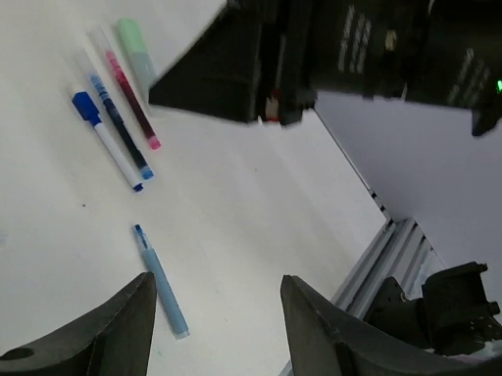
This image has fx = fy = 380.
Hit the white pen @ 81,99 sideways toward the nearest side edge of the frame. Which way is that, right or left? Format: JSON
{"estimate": "left"}

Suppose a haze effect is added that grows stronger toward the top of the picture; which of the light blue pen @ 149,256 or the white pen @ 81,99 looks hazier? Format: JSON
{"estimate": "the white pen"}

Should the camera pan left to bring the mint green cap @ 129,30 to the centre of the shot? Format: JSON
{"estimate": "yes"}

